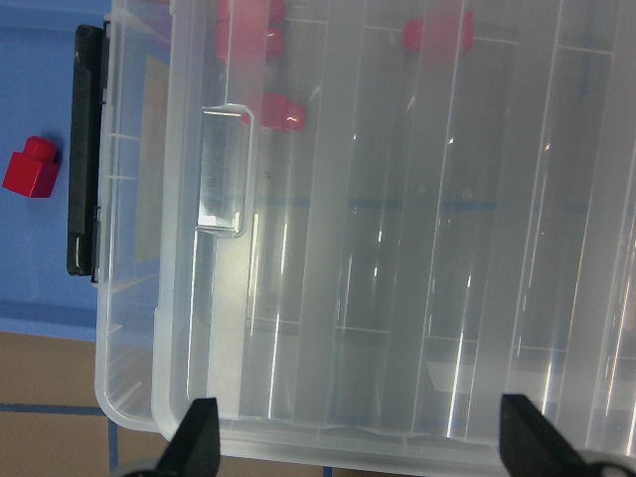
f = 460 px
Along the tool axis, the red block at column 32, row 171 sits beyond the tool tip by 29.7 cm.
Measured against the claw, the red block at column 32, row 171 lies left.
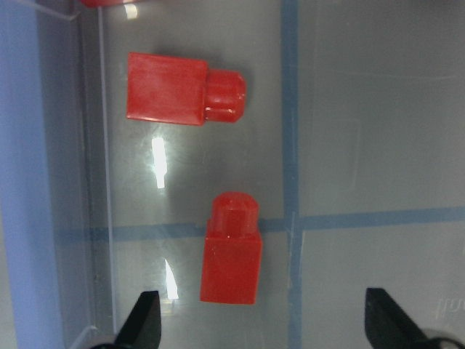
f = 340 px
Along the tool axis, the red block at column 233, row 240 sits beyond the tool tip by 2.3 cm.
Measured against the claw, the red block at column 233, row 240 lies left.
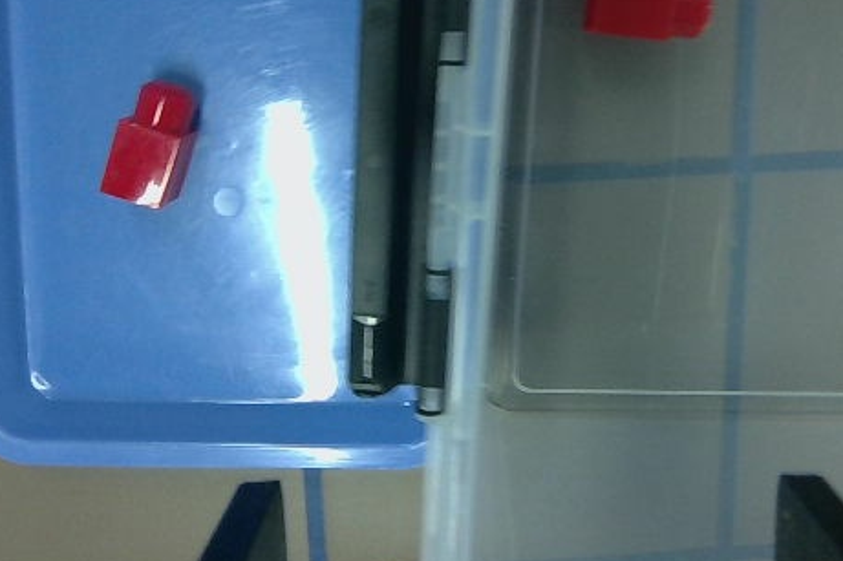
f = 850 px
Along the tool axis, the red block at column 152, row 145 sits beyond the tool tip by 25.2 cm.
Measured against the claw, the red block at column 152, row 145 lies left.
